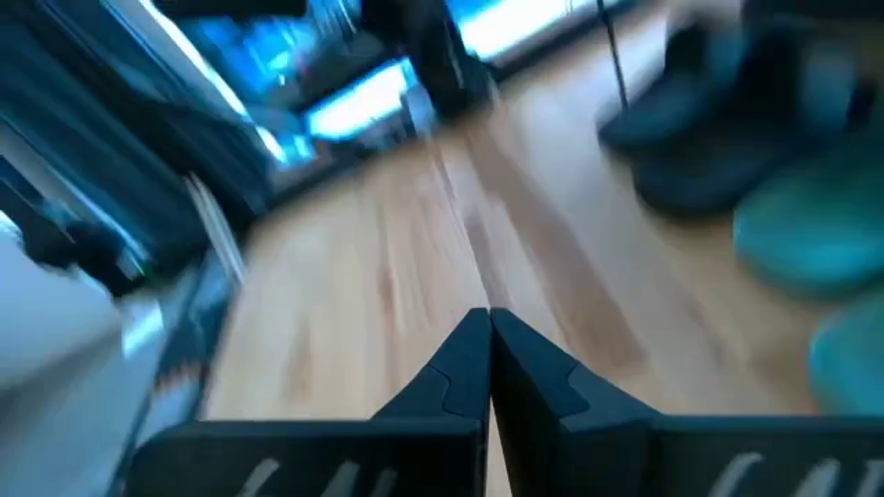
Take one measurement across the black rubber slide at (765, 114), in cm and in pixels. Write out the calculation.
Real size ≈ 17.0 cm
Edge pixels: (679, 214), (829, 41)
Apparent size = sqrt((829 - 679)^2 + (214 - 41)^2) = 229 px
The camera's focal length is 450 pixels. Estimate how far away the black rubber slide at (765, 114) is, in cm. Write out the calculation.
Distance = focal length * real size / apparent size = 450 * 17.0 / 229 = 33.4 cm
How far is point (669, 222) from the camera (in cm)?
33.7
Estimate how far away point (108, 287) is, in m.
0.715
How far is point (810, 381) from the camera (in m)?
0.229
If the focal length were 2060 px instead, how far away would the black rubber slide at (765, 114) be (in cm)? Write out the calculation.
Distance = focal length * real size / apparent size = 2060 * 17.0 / 229 = 152.9 cm
